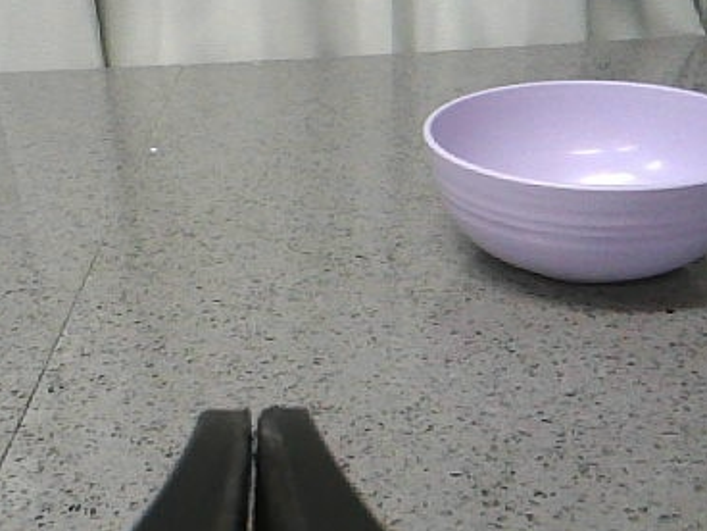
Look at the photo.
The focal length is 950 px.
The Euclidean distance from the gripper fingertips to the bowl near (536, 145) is 15 inches.
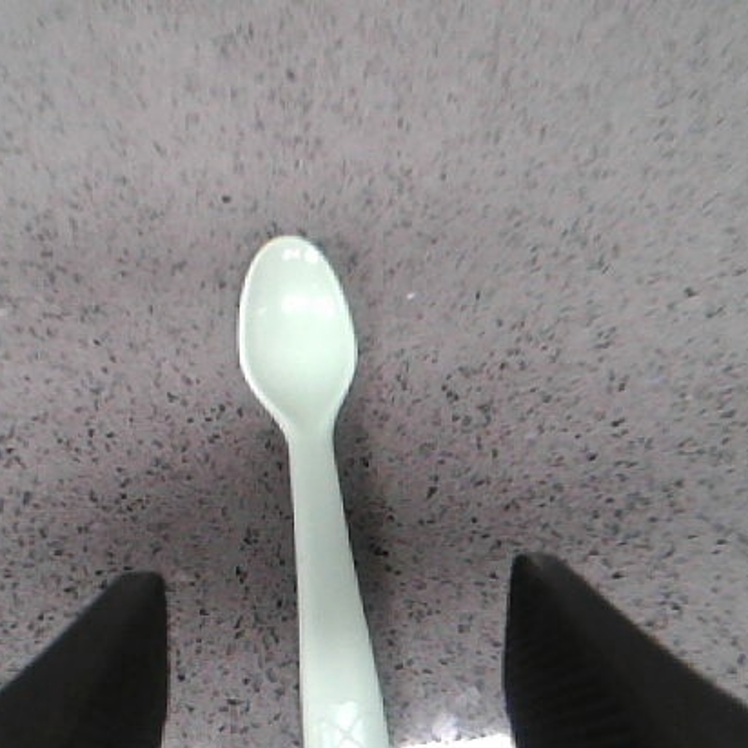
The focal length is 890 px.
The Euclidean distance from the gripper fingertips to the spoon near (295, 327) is 6 inches.
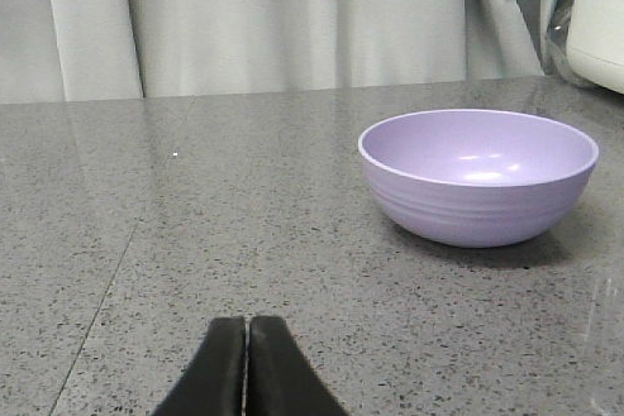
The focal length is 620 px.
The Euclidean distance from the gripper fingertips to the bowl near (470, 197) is 10 inches.
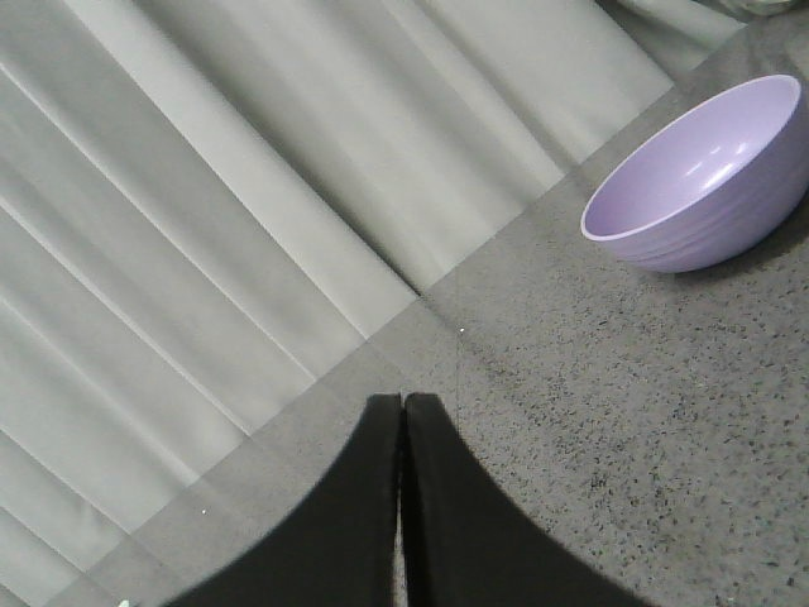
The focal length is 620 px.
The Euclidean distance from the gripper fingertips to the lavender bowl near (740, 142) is 15 inches.
